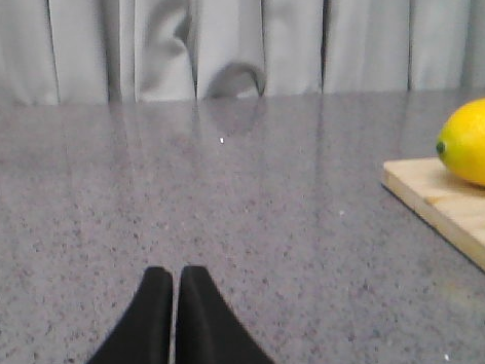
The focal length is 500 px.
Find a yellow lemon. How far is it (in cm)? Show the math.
Position in the image: (471, 138)
Edge pixels: (470, 102), (470, 181)
Apparent span = 181 - 102 = 79 px
Actual span ≈ 5.4 cm
Distance = focal length · actual span / apparent span = 500 · 5.4 / 79 = 34.2 cm
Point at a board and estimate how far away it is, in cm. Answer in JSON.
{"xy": [467, 212], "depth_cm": 31.0}
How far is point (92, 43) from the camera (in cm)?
71.6
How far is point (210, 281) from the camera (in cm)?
10.3
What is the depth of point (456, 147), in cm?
32.8
